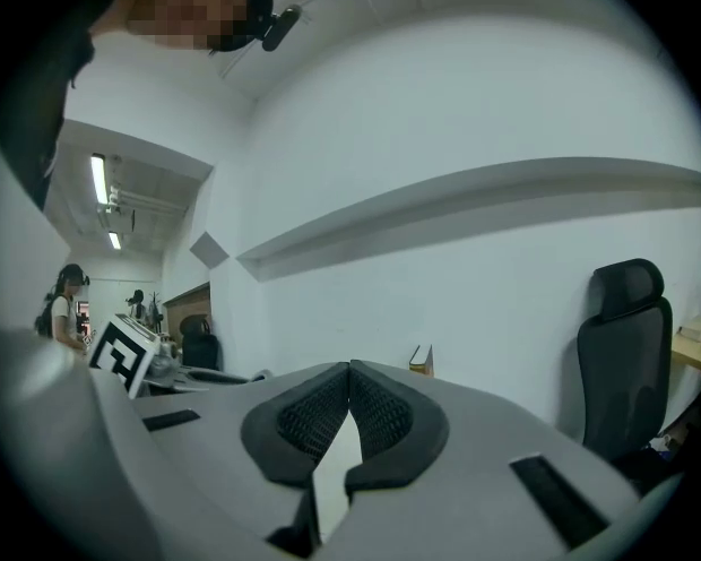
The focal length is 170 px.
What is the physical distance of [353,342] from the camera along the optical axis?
0.683 m

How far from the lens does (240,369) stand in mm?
801

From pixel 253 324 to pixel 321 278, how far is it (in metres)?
0.543

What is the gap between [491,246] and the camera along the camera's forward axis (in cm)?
45.2

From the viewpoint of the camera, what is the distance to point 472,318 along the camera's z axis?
0.478m

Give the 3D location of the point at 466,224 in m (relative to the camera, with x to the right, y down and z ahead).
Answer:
(0.387, -0.187, 0.489)

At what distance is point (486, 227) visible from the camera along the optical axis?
45.7cm

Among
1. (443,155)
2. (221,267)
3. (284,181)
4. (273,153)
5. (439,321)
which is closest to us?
(443,155)

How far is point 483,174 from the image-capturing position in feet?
1.211

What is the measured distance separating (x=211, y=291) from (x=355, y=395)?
1327 millimetres

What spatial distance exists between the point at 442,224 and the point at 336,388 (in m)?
0.602

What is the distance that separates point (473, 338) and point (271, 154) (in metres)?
1.269

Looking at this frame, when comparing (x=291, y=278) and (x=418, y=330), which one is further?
(x=291, y=278)

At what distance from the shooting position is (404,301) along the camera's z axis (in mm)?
589

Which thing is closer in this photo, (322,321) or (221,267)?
(322,321)

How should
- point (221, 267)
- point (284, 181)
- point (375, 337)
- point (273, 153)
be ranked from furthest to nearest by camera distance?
point (221, 267) > point (273, 153) > point (284, 181) > point (375, 337)

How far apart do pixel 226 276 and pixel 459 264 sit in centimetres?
114.6

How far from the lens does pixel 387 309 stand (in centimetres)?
61.8

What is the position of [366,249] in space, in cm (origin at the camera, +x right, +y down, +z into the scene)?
(6.4, -12.3, 66.3)

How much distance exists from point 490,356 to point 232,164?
1687mm

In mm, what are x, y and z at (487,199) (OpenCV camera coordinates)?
(464, -273, 449)

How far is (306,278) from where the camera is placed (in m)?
0.810

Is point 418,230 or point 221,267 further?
point 221,267
